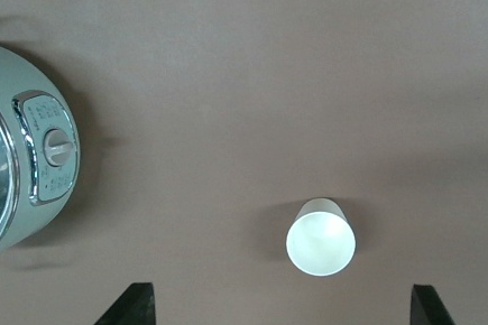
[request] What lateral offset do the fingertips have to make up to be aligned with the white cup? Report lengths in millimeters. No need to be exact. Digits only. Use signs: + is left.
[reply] -21
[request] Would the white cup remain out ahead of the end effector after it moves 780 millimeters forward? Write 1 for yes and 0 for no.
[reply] 0
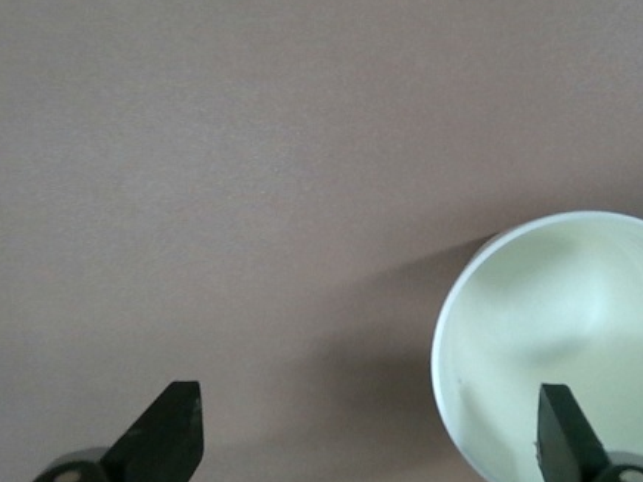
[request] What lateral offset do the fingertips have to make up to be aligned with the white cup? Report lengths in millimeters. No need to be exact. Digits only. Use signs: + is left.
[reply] -84
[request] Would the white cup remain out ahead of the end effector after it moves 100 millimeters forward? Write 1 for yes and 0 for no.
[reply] 0
